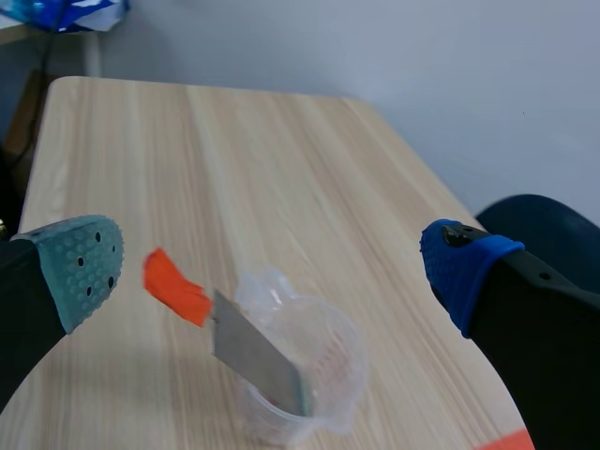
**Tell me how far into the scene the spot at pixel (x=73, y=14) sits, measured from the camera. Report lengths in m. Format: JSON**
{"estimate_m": 0.649}

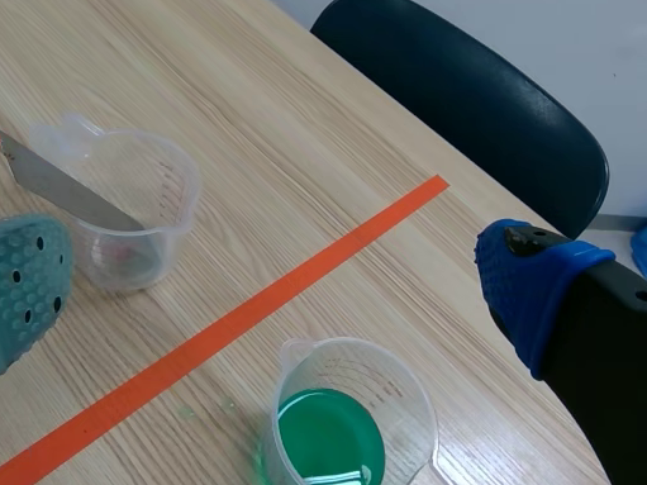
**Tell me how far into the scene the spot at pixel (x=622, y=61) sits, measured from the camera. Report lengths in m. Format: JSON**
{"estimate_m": 1.148}

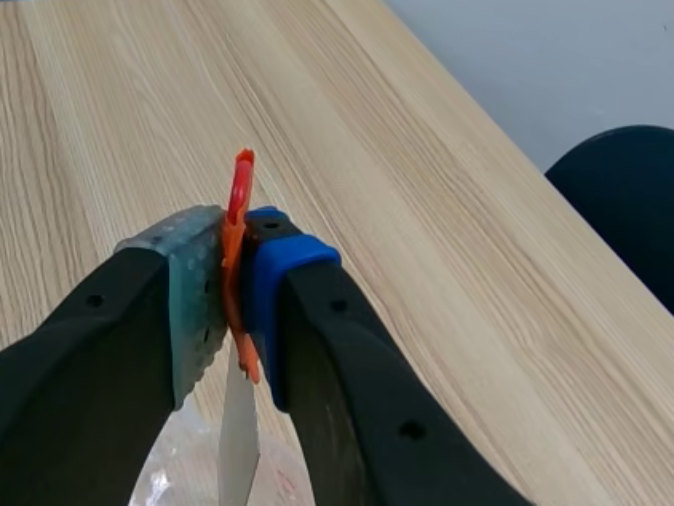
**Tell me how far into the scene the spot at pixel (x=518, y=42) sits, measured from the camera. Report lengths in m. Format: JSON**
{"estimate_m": 0.779}

